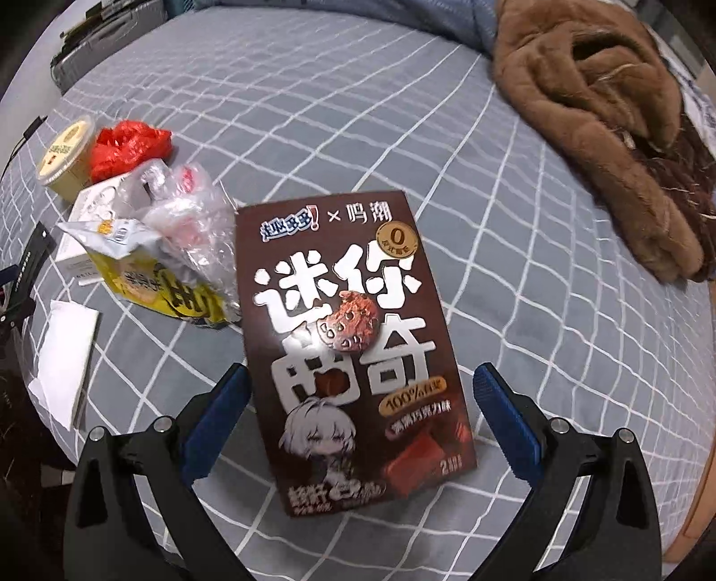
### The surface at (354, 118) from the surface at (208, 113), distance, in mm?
Around 167 mm

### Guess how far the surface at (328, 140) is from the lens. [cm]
Around 22.3 cm

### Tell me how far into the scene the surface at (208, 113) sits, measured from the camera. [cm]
Around 22.5 cm

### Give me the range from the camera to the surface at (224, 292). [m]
Around 0.128 m

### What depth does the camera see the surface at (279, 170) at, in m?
Around 0.204 m

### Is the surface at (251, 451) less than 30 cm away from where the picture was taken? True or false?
True

